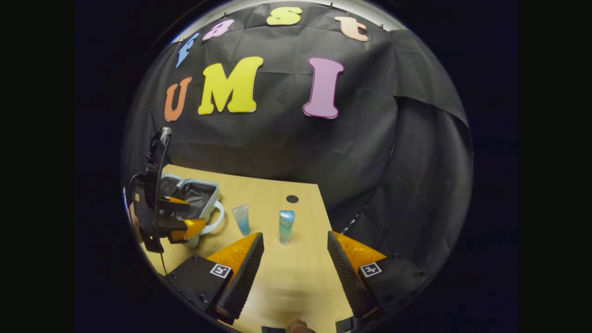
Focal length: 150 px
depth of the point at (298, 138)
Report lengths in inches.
27.7 in
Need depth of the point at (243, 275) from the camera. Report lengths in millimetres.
74 mm
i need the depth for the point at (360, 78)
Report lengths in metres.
0.536 m
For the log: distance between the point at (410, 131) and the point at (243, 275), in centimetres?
89.9 cm
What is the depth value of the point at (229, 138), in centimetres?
69.5 cm
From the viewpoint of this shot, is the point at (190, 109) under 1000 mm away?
yes
